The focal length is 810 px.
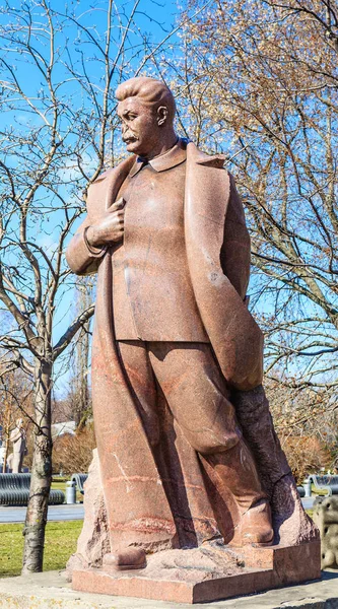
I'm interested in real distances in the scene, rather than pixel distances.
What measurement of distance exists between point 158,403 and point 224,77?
8.98 metres

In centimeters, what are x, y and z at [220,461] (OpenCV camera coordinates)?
(26, 77, 398)

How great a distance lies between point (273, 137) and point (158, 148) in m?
7.73

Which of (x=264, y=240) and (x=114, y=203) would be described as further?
(x=264, y=240)

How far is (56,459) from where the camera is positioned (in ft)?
92.5

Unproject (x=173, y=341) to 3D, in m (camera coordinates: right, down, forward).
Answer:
(0.02, 0.18, 3.93)

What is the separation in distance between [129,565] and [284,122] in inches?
370

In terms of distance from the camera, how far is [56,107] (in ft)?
28.8

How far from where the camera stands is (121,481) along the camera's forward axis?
3936 millimetres

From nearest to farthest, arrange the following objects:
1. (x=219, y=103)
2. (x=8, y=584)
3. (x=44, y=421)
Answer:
(x=8, y=584)
(x=44, y=421)
(x=219, y=103)

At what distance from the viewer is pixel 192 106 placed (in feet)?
32.9

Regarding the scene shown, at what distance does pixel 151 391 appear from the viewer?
4051mm

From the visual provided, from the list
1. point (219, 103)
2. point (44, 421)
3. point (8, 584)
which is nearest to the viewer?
point (8, 584)

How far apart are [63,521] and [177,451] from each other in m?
12.6

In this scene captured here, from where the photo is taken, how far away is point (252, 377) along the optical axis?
407 cm

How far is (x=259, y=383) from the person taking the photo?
4.18 metres

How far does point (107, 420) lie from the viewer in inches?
157

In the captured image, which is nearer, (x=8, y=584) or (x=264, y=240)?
(x=8, y=584)

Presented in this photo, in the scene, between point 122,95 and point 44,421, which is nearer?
point 122,95

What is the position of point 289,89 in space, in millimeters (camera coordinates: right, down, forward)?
(1698, -3018, 11336)

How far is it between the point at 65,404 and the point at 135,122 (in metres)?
36.3

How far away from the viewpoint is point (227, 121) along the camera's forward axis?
1191cm

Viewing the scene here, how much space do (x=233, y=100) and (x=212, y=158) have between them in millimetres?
8391
